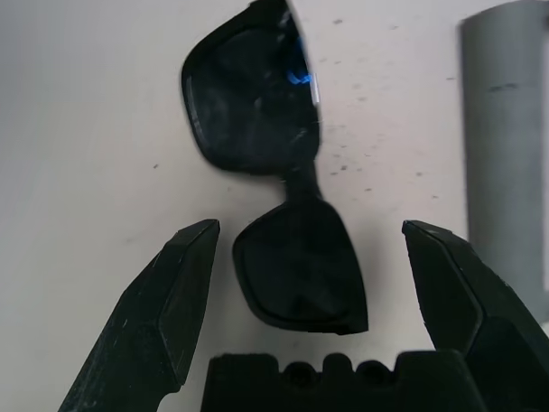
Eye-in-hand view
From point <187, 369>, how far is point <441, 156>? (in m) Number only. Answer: 0.151
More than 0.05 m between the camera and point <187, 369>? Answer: yes
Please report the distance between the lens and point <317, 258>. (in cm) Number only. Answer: 15.4
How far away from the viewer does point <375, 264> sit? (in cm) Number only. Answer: 17.9
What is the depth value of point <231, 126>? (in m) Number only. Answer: 0.142
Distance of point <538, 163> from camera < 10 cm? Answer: no
